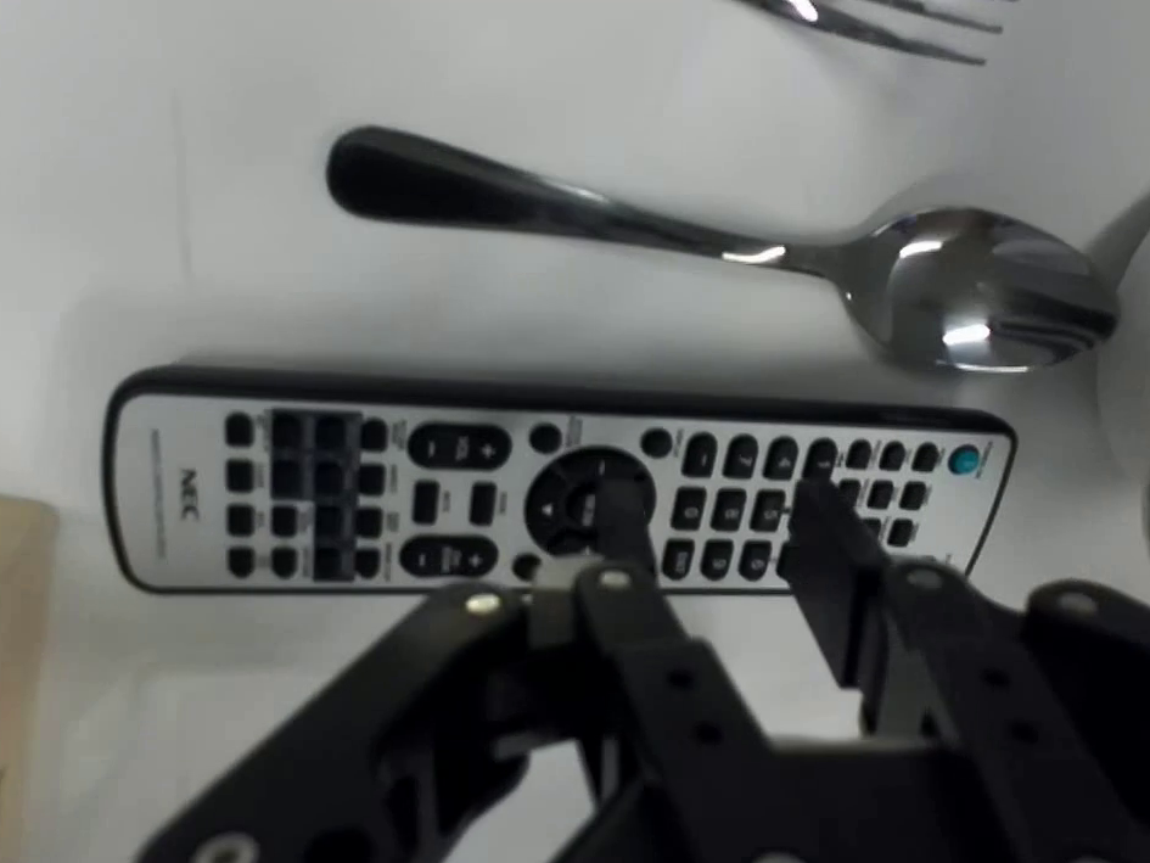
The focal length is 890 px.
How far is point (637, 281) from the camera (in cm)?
20.3
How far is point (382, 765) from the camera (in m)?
0.091
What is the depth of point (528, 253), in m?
0.196
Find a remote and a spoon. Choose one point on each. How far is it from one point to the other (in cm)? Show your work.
Remote: at (510, 487), depth: about 19.8 cm
Spoon: at (966, 292), depth: about 20.5 cm
Gap in the image plane: about 11.3 cm
Depth gap = 20.5 - 19.8 = 0.7 cm
Distance = sqrt(gap in the image plane^2 + depth gap^2) = sqrt(11.3^2 + 0.7^2) = 11.3 cm
